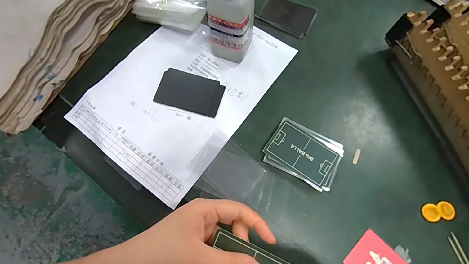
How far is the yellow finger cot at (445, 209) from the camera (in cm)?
27.9
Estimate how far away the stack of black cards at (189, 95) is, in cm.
33.8
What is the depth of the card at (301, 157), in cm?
29.3
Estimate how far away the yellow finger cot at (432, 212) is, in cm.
27.9
